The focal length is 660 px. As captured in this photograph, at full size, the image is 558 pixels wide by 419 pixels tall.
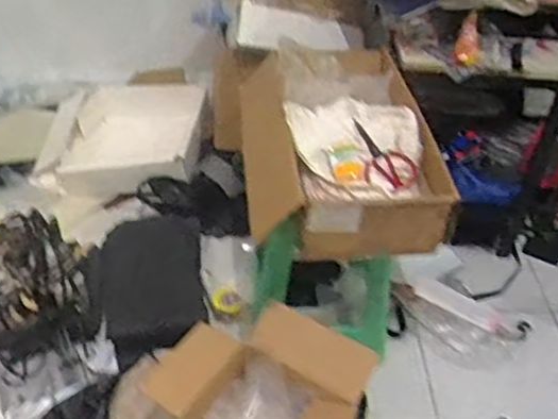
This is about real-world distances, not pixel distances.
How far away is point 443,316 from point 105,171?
1078 mm

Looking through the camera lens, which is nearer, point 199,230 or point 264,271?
point 264,271

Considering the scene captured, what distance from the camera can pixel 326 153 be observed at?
138.3 centimetres

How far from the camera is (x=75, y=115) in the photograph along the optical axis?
2256 mm

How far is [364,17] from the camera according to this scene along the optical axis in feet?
6.562

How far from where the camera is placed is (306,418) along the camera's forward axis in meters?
1.305

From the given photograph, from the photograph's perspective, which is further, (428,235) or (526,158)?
(526,158)

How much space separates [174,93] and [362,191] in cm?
116.5

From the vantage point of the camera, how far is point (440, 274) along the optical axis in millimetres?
1917

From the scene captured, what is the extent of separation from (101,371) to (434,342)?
0.859 meters

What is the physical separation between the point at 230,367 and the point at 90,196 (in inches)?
33.41

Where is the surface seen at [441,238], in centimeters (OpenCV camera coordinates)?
(34.2, 6.2, 139.7)

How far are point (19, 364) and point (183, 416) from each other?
44.3cm

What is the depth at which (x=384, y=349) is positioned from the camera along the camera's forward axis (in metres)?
1.725

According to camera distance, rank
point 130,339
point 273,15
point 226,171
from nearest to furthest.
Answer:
point 130,339 → point 273,15 → point 226,171

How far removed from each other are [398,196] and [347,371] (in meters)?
0.401

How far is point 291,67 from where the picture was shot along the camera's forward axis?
5.404ft

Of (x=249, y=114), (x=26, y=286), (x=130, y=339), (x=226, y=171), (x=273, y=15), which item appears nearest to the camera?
(x=26, y=286)

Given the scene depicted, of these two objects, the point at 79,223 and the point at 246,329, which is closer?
the point at 246,329

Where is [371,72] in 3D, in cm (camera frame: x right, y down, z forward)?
(22.8, -33.6, 163.2)

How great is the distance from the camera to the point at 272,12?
1854 millimetres

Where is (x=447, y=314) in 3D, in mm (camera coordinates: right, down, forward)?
(466, 289, 1832)

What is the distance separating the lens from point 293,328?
1400 millimetres
